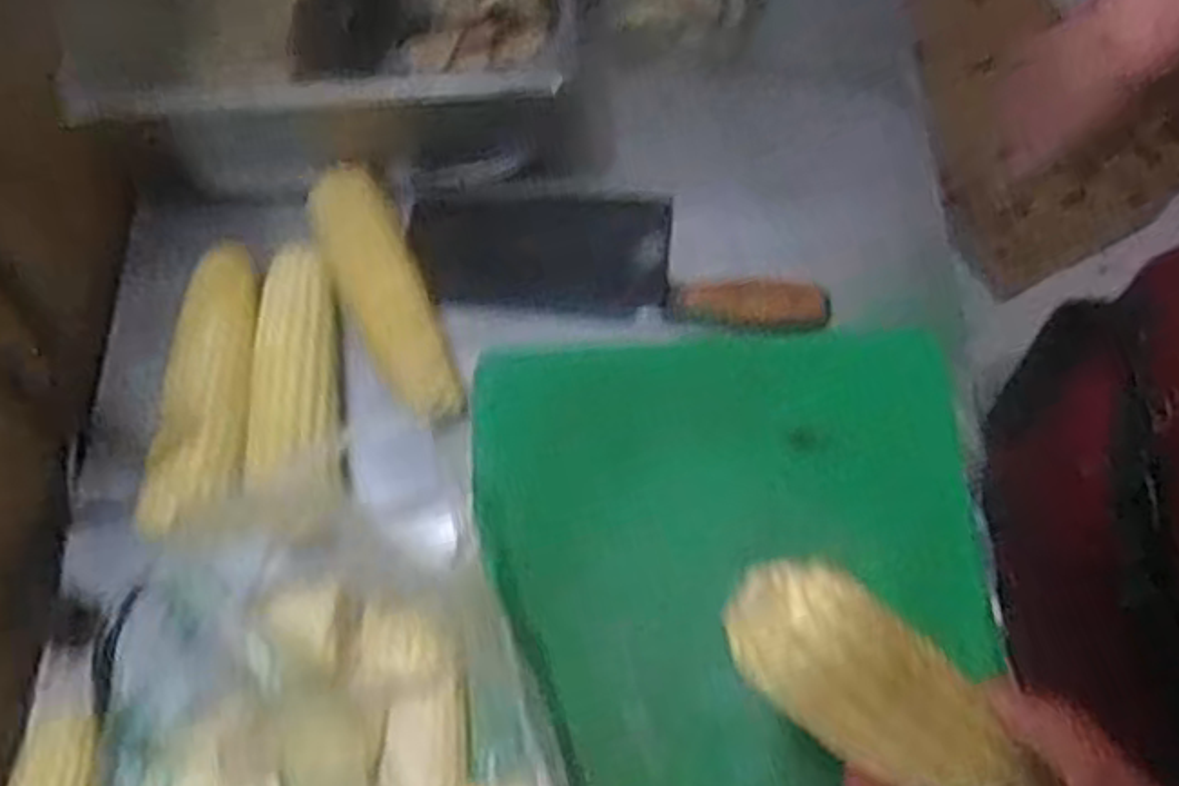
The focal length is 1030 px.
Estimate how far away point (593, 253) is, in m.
0.75
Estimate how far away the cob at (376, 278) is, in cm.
70.8
